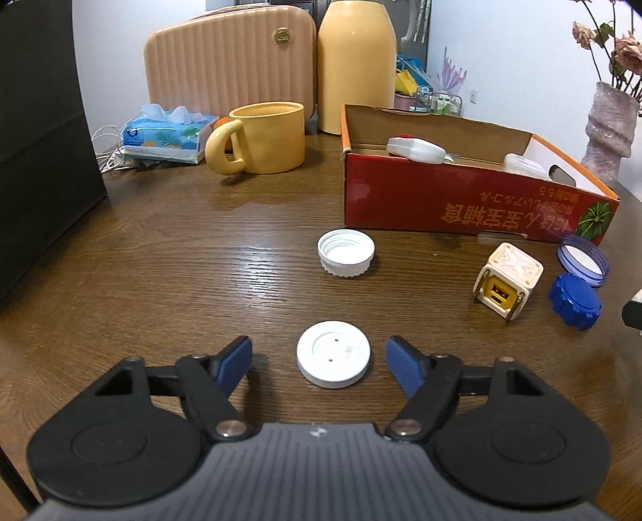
Q: Write the position of the white disc lid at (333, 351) relative to the camera as x, y, z, in centimeters, using the axes x right, y up, z backward.
A: (0.7, -4.6, -15.9)
